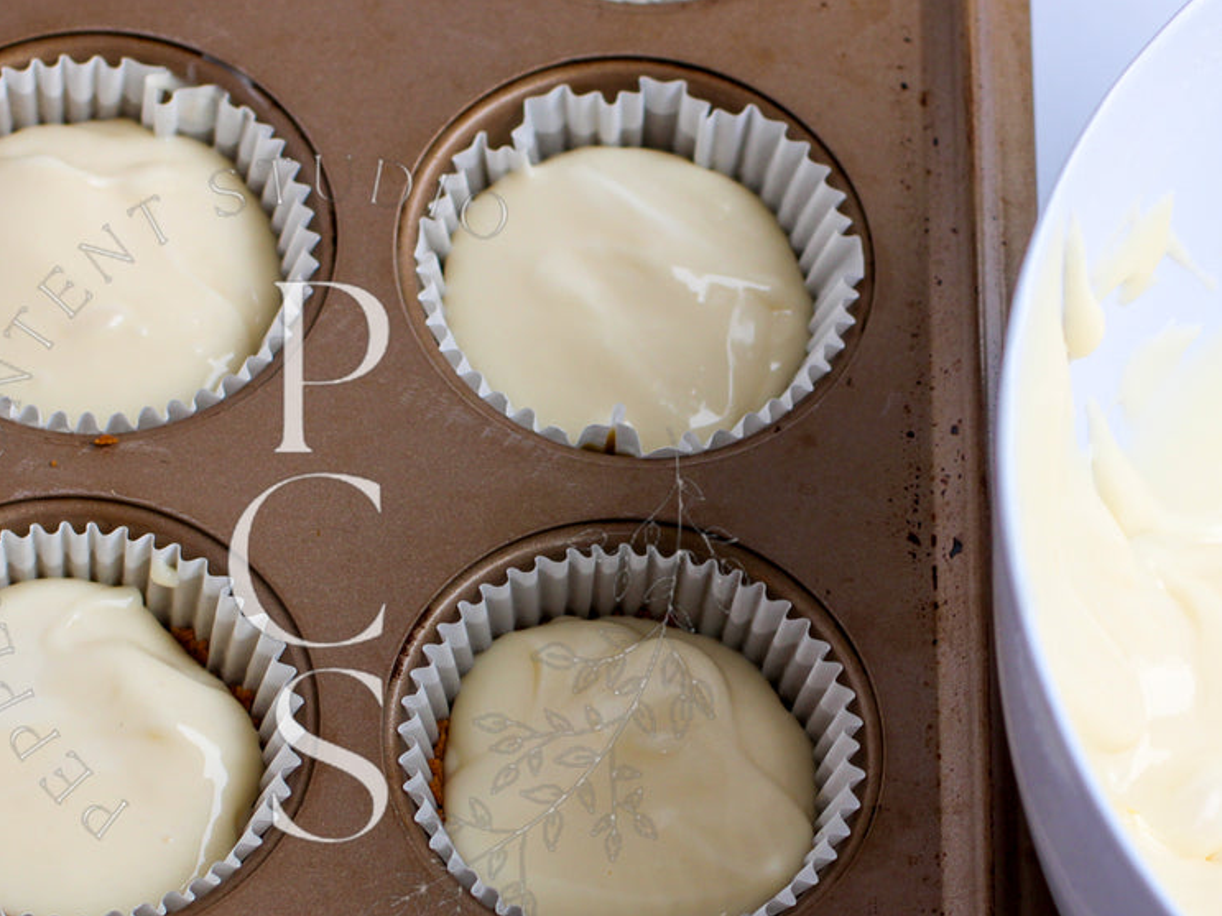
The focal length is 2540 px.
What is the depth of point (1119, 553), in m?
0.355
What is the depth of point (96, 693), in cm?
38.2
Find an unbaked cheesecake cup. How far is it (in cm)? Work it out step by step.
Position in the image: (658, 601)
Edges: (402, 686), (862, 714)
Apparent size = √((862 − 402)² + (714 − 686)²) = 461 px
Actual size ≈ 7.0 cm
Distance = focal length × actual size / apparent size = 2540 × 7.0 / 461 = 38.6 cm
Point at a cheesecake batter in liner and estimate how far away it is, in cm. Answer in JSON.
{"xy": [104, 568], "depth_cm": 39.1}
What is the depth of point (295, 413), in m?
0.386
